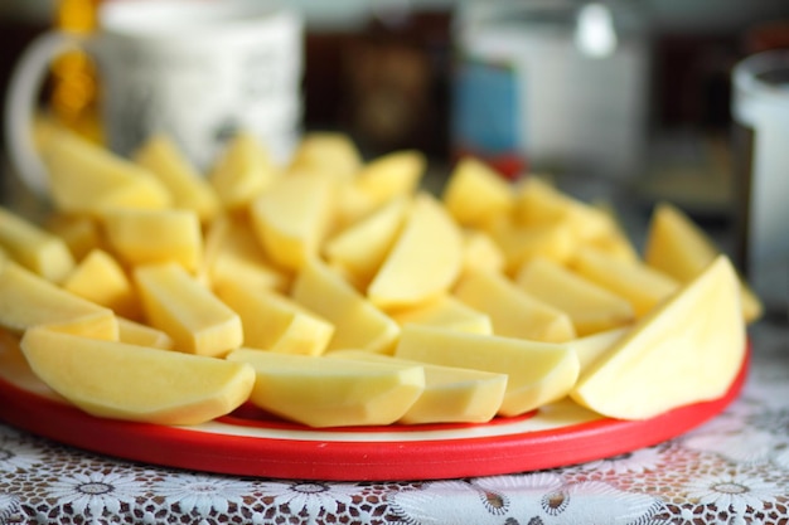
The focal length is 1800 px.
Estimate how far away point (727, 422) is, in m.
0.579
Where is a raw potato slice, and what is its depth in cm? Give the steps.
Position in the image: (136, 378)
Opposite edges: (25, 355), (245, 398)
Size in pixels = sqrt((245 - 25)^2 + (398 - 355)^2) = 224 px
Physical size ≈ 6.6 cm
Distance = focal length * physical size / size in pixels = 1800 * 6.6 / 224 = 53.0 cm
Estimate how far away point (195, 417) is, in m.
0.530
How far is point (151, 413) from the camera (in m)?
0.527
